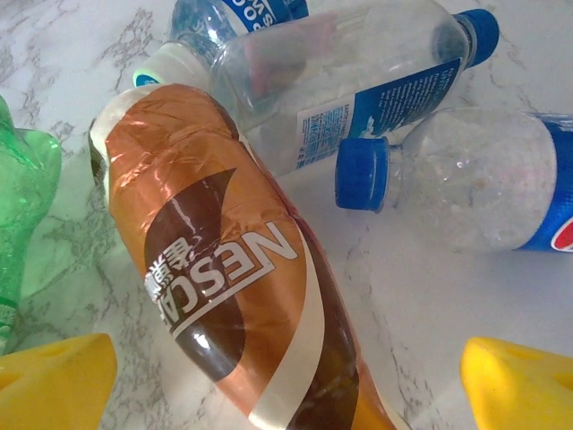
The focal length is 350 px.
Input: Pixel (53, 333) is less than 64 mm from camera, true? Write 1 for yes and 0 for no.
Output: 0
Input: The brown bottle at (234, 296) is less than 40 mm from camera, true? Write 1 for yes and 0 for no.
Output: 0
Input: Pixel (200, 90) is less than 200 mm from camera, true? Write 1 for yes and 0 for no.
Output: 1
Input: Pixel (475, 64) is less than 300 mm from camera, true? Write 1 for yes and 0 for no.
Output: 1
